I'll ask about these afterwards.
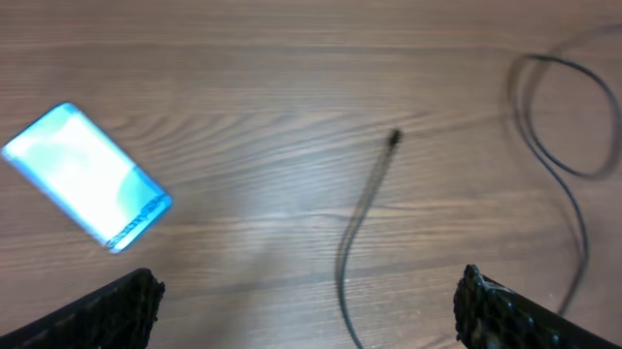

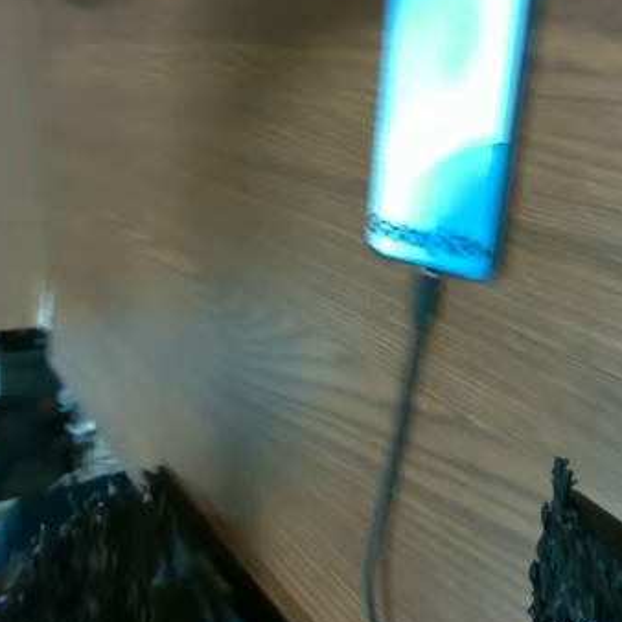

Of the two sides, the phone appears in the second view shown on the right.
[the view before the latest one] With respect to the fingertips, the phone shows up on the left side of the frame.
